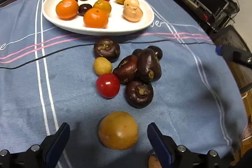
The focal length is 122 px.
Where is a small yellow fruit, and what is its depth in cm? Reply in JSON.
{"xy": [102, 66], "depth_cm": 16.2}
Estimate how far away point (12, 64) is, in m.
0.159
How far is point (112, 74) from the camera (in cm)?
15.4
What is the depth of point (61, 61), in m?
0.176
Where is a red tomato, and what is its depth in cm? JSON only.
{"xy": [107, 84], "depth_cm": 14.8}
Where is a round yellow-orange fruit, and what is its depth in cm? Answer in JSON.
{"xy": [118, 130], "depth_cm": 12.0}
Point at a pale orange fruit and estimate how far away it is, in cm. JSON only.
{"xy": [155, 167], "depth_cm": 11.4}
